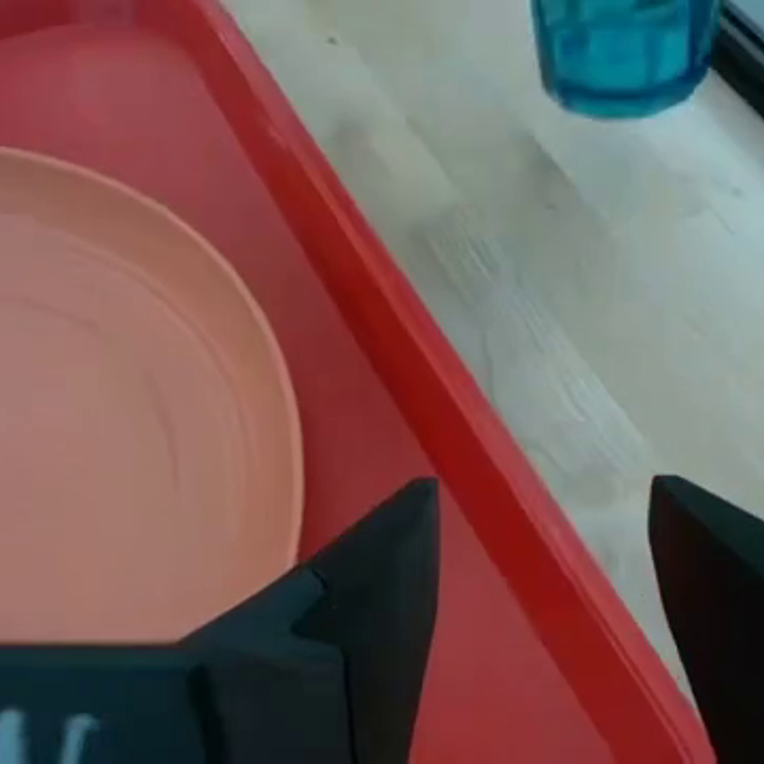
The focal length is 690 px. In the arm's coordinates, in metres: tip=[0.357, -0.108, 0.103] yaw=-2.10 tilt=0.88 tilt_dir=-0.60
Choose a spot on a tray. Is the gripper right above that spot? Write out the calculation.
Tray: pixel (122, 85)
Going straight down, the gripper lands at: (479, 627)
Gap right in the picture ≈ -0.151 m
Gap up in the picture ≈ 0.215 m
Picture right, in the arm's axes = (cos(yaw), sin(yaw)) = (cos(-2.10), sin(-2.10)) = (-0.505, -0.863)
Picture up, in the arm's axes = (-sin(yaw), cos(yaw)) = (0.863, -0.505)
Move = gap right × picture right + gap up × picture up = -0.151 × (-0.505, -0.863) + 0.215 × (0.863, -0.505) = (0.262, 0.022) m
Target = tip + move = (0.357, -0.108) + (0.262, 0.022) = (0.619, -0.086) m
Length of the move = √(0.262² + 0.022²) = 0.263 m
Lined up (within 0.02 m)? 0.263 ≥ 0.02, so no
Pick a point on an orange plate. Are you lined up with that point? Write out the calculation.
Orange plate: pixel (51, 474)
Going straight down, the gripper lands at: (479, 627)
Gap right in the picture ≈ -0.129 m
Gap up in the picture ≈ 0.040 m
Picture right, in the arm's axes = (cos(yaw), sin(yaw)) = (cos(-2.10), sin(-2.10)) = (-0.505, -0.863)
Picture up, in the arm's axes = (-sin(yaw), cos(yaw)) = (0.863, -0.505)
Move = gap right × picture right + gap up × picture up = -0.129 × (-0.505, -0.863) + 0.040 × (0.863, -0.505) = (0.100, 0.091) m
Target = tip + move = (0.357, -0.108) + (0.100, 0.091) = (0.457, -0.017) m
Length of the move = √(0.100² + 0.091²) = 0.135 m
Lined up (within 0.02 m)? 0.135 ≥ 0.02, so no
